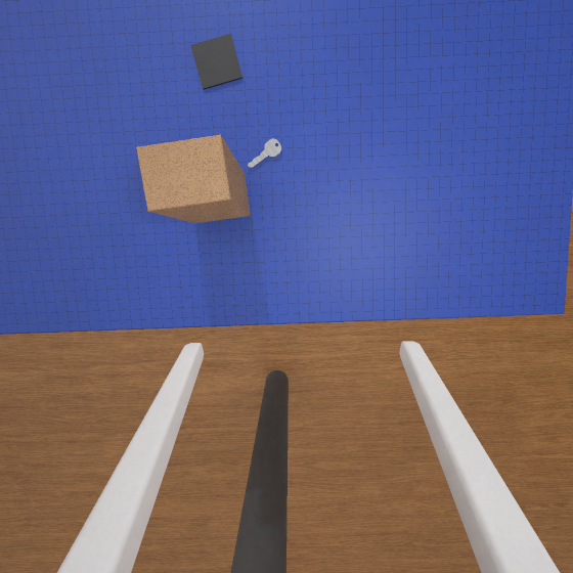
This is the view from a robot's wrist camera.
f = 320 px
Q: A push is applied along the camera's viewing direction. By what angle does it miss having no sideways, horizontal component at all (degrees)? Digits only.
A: 7
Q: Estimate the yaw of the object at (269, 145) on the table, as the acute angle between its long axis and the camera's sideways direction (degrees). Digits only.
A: 35
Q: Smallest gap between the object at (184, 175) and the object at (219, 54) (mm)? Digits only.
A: 99
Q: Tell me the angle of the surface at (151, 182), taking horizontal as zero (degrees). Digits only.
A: 0
